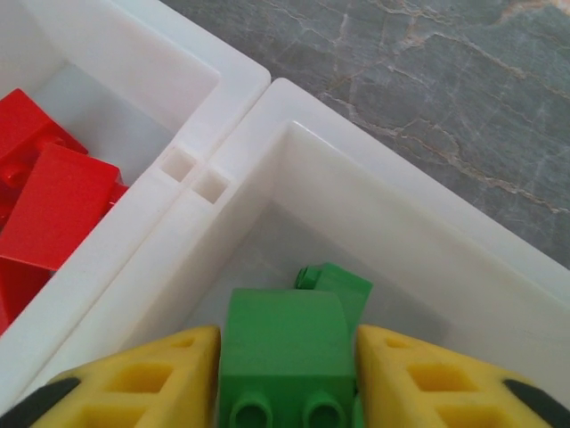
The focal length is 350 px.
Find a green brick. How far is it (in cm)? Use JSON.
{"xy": [285, 352], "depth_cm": 7.5}
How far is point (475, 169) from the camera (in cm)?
18.1
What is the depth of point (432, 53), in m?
0.195
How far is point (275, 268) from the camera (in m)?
0.154
